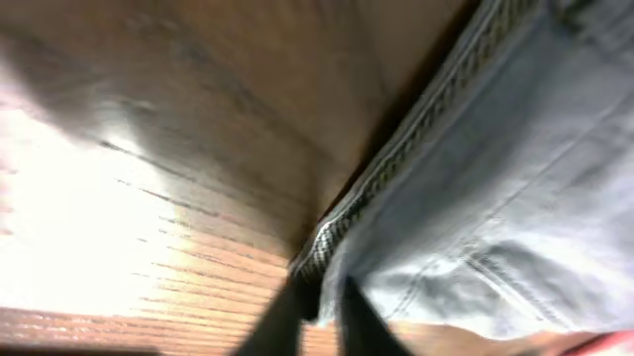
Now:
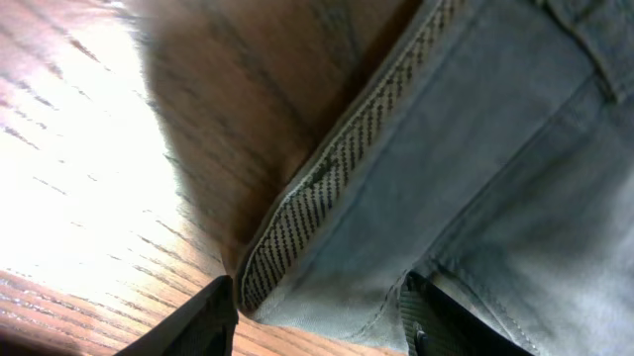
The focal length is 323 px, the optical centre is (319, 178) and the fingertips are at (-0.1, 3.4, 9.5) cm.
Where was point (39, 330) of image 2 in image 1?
[122, 344]
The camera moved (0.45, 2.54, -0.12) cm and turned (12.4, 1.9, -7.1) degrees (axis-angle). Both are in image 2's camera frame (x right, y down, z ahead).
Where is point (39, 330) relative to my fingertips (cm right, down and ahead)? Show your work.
Match in image 1: (122, 344)
Lens distortion: small
With the camera's turn undone = (122, 344) rotated by (-12.4, -1.9, 7.1) degrees = (49, 418)
Shift in y = 418 − 330 = 88 px
Pixels from centre = 418 − 178 = 240 px
Depth = (focal length × move down − pixels from centre × move ahead) / shift = (323 × 2.54 − 240 × (-0.12)) / 88 = (820.42 − (-28.8)) / 88 = 849.22 / 88 = 9.7 cm
Right of the camera = (x − centre x) × depth / focal length = (39 − 319) × 9.7 / 323 = -8.4 cm
Down from the camera = (y − centre y) × depth / focal length = (330 − 178) × 9.7 / 323 = 4.6 cm
From the fingertips = (right, down, depth) − fingertips = (-8.4, 4.6, 9.7) − (-0.1, 3.4, 9.5) = (-8.3, 1.2, 0.2) cm
Would the fingertips close on that exact spot? no
